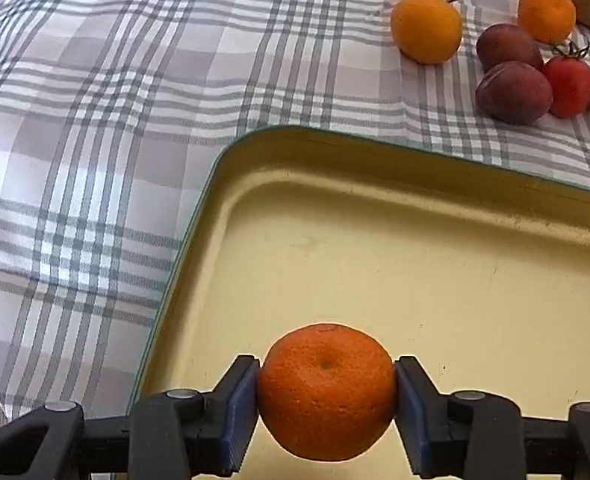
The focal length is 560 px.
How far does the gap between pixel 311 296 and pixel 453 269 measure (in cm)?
7.2

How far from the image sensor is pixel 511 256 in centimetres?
26.9

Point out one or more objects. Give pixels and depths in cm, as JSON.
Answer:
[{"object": "mandarin", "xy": [326, 390], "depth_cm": 12.5}]

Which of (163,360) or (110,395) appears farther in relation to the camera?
(110,395)

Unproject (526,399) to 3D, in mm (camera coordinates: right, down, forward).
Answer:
(104, 72, 229)

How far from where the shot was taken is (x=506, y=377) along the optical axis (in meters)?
0.235

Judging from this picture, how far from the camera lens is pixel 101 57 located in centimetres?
31.2

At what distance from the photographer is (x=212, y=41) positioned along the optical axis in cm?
32.2

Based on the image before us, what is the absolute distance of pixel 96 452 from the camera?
0.093m

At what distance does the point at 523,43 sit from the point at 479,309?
165 millimetres

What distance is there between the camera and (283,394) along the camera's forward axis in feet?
0.423

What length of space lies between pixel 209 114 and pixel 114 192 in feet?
0.213

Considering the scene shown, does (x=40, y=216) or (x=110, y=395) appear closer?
(x=110, y=395)

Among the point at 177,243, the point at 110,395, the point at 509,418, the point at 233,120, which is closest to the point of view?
the point at 509,418

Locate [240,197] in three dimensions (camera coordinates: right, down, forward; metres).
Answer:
(-0.027, -0.021, 0.269)

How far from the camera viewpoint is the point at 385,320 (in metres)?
0.246

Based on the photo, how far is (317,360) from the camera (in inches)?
5.17

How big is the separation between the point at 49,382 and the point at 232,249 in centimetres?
10.7
